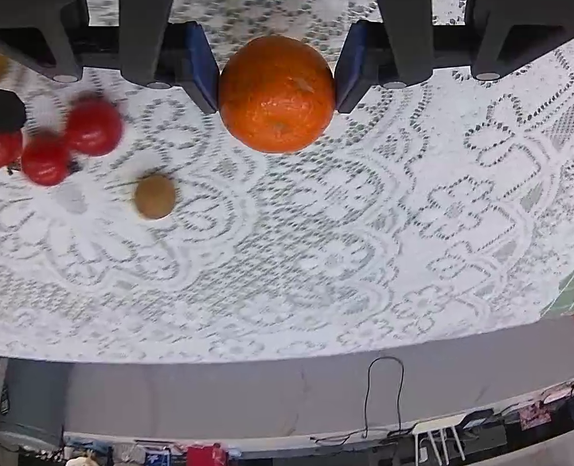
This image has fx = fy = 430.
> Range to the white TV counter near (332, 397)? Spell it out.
fifty-six inches
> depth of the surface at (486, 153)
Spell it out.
ten inches
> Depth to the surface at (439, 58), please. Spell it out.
four inches
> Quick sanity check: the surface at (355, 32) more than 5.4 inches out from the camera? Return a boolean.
false
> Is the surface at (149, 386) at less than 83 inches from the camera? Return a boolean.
true
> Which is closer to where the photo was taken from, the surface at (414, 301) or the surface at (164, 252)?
the surface at (164, 252)
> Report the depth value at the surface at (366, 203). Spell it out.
eleven inches
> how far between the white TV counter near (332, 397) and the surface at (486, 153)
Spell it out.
fifty-two inches
